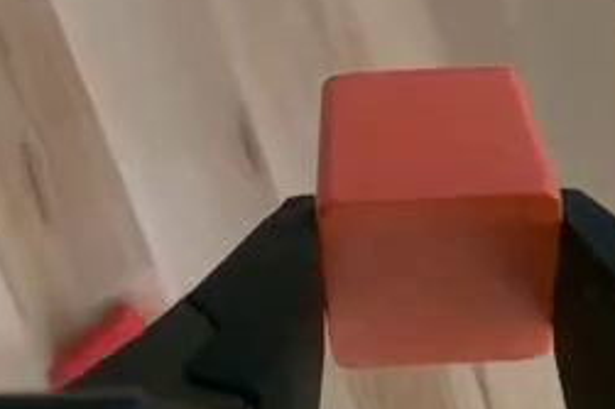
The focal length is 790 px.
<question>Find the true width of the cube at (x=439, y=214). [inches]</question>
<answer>1.1 in</answer>
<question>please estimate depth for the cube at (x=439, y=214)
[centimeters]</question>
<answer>9.4 cm</answer>
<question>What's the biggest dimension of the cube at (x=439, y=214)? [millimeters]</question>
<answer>41 mm</answer>
